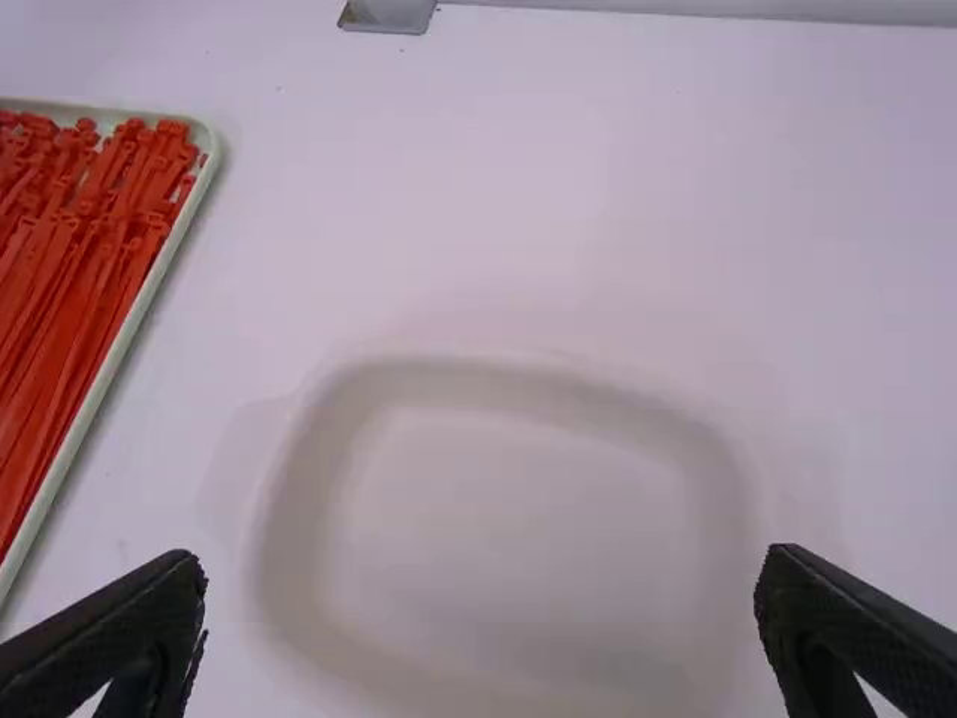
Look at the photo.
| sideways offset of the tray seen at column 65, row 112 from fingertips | 27.7 cm left |
